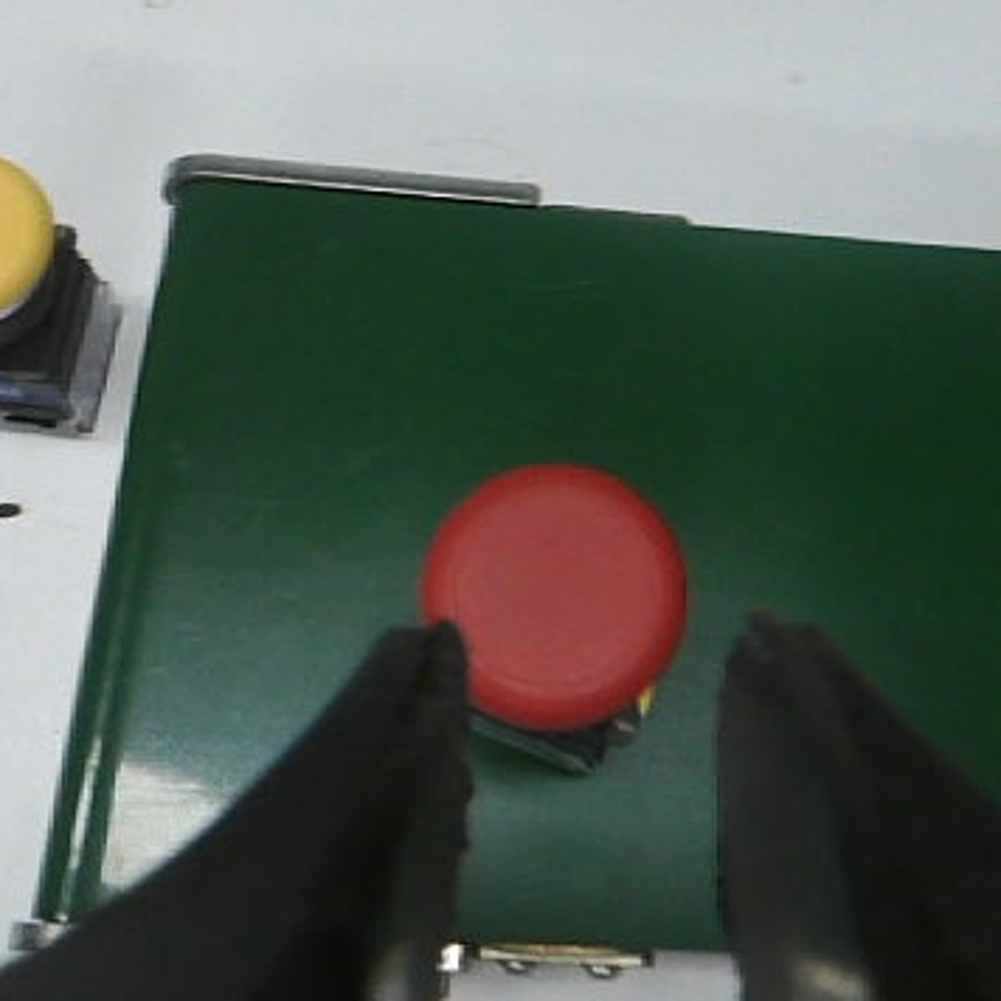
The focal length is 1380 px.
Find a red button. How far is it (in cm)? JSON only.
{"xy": [555, 566], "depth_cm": 21.0}
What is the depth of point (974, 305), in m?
0.299
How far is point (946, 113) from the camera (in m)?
0.396
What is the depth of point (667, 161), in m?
0.382
